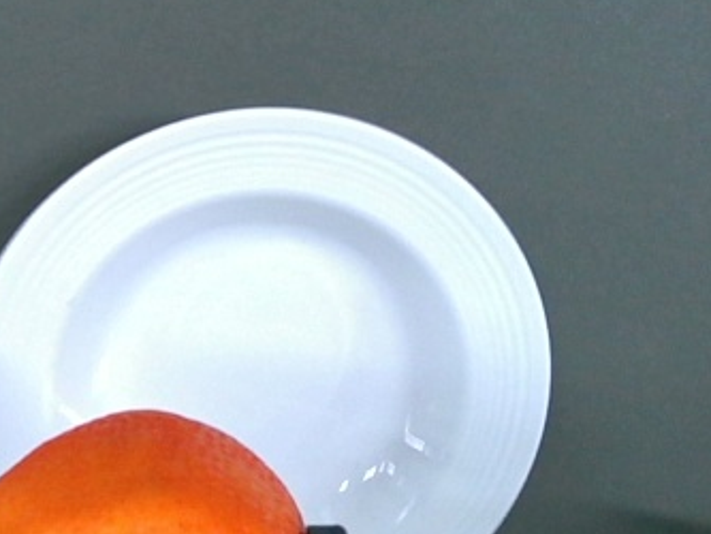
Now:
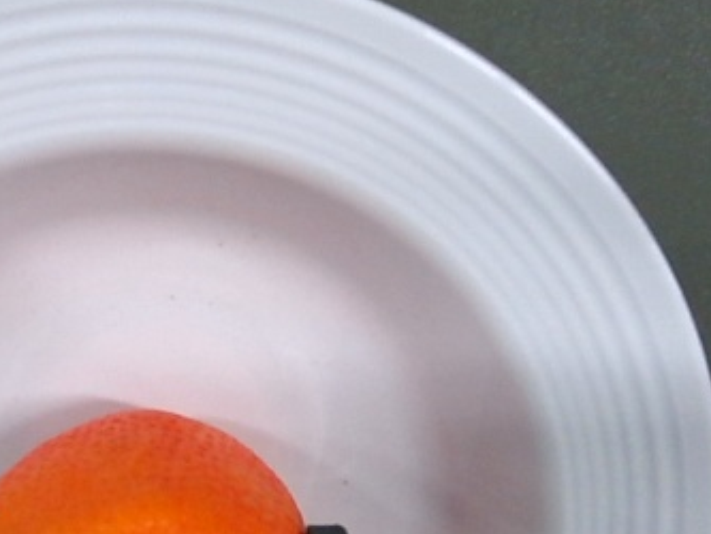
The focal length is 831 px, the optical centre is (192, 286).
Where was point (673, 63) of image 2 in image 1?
[549, 154]
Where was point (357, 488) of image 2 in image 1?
[370, 376]
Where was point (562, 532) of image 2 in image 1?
[475, 397]
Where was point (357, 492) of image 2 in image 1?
[370, 378]
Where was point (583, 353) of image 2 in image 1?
[489, 307]
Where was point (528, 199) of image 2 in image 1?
[465, 231]
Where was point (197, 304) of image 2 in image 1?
[291, 274]
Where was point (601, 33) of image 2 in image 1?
[511, 137]
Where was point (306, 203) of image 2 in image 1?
[356, 227]
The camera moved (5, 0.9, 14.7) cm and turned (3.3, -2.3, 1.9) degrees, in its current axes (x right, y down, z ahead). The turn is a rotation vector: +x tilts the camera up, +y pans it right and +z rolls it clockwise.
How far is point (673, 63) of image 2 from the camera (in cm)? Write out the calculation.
In image 1: (549, 154)
Lens distortion: small
With the camera's turn undone = (549, 154) rotated by (-3.3, 2.3, -1.9) degrees = (582, 188)
Parallax in y = 188 − 63 = 125 px
Pixels from centre = 188 − 286 = -98 px
Depth = (focal length × move down − pixels from centre × move ahead) ÷ parallax = (831 × 0.9 − (-98) × 14.7) ÷ 125 = (747.9 − (-1440.6)) ÷ 125 = 2188.5 ÷ 125 = 17.5 cm
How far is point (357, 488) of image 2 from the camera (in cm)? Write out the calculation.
In image 1: (370, 376)
Lens distortion: small
With the camera's turn undone = (370, 376) rotated by (-3.3, 2.3, -1.9) degrees = (411, 419)
Parallax in y = 419 − 488 = -69 px
Pixels from centre = 419 − 286 = 133 px
Depth = (focal length × move down − pixels from centre × move ahead) ÷ parallax = (831 × 0.9 − 133 × 14.7) ÷ (-69) = (747.9 − 1955.1) ÷ (-69) = -1207.2 ÷ (-69) = 17.5 cm
